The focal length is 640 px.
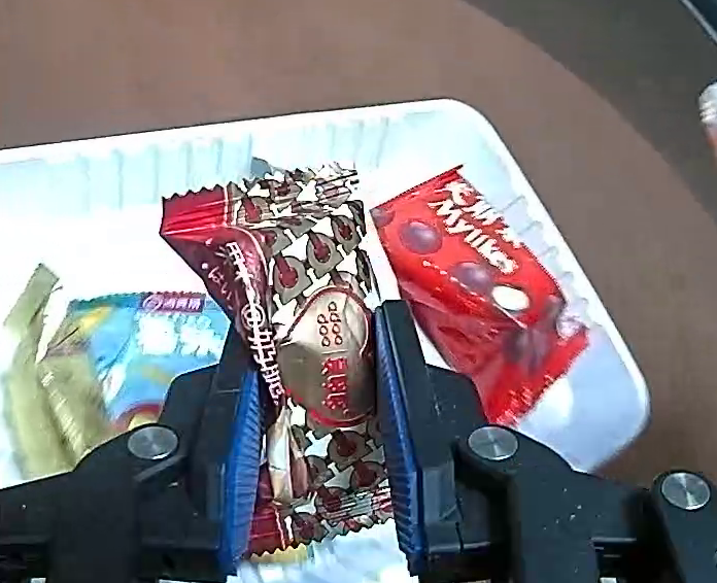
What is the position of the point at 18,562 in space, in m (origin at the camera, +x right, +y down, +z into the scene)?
(-0.041, 0.036, 0.068)

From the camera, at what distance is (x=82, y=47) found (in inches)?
12.97

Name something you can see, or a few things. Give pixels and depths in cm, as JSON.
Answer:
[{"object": "blue-and-yellow packet", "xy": [135, 335], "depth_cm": 23.4}, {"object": "white tray", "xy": [1, 180], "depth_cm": 23.8}, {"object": "red chocolate-ball packet", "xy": [475, 294], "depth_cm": 30.5}, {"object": "red-and-gold patterned snack packet", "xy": [310, 314], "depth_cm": 11.4}, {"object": "gold packet", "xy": [53, 376], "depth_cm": 21.7}]

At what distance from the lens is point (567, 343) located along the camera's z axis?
314 mm

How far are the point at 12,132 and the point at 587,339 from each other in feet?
1.03

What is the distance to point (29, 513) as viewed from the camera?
71mm

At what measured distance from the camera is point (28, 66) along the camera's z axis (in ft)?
1.01

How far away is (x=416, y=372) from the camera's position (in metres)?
0.10

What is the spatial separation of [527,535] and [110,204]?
0.818 feet

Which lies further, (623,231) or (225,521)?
(623,231)

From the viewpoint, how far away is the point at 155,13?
362 mm

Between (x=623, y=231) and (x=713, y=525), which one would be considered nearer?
(x=713, y=525)

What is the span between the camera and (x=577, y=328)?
31.7cm

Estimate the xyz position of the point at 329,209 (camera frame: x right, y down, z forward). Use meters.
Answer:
(-0.005, -0.015, 0.120)

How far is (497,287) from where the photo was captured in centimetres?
30.8

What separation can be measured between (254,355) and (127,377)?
0.440ft

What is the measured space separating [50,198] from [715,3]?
10.120 feet

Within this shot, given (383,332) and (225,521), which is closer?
(225,521)
